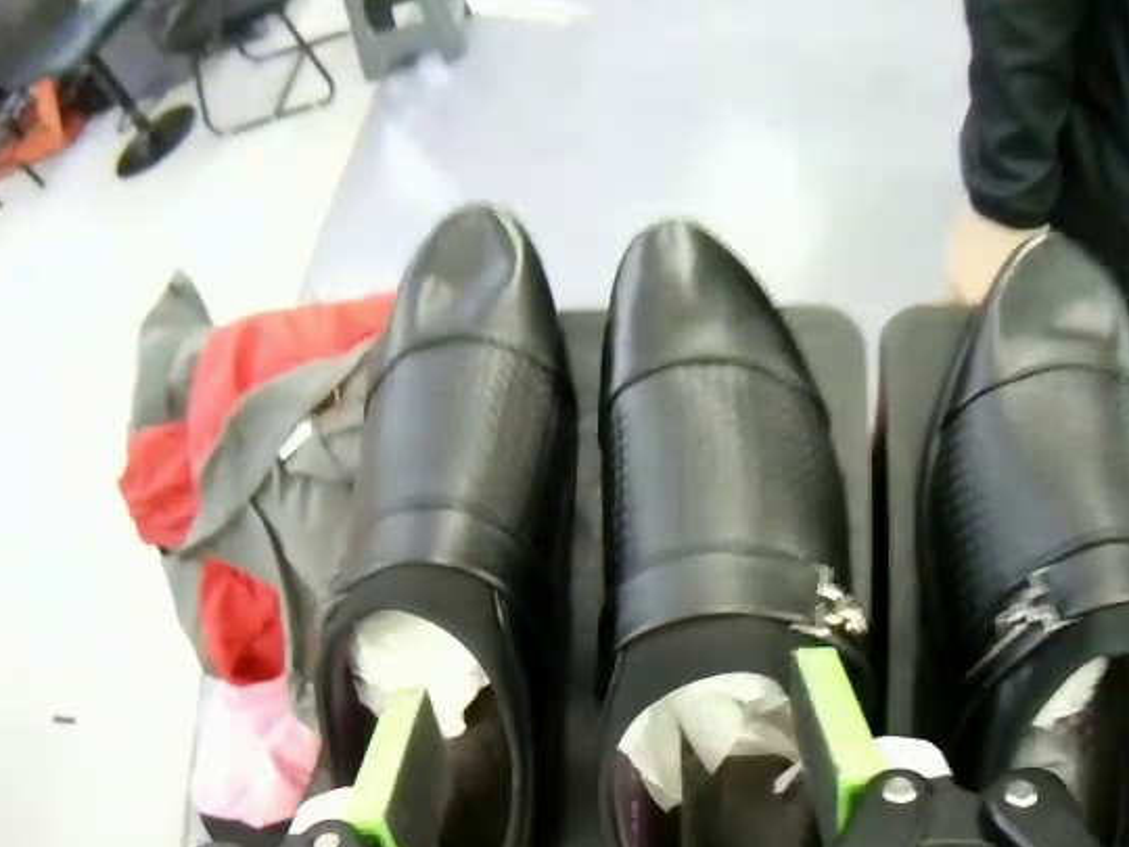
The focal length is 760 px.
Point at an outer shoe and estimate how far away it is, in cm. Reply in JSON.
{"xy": [720, 475], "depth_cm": 21.3}
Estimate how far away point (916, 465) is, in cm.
27.9
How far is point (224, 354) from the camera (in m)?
0.63
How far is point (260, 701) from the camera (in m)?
0.84
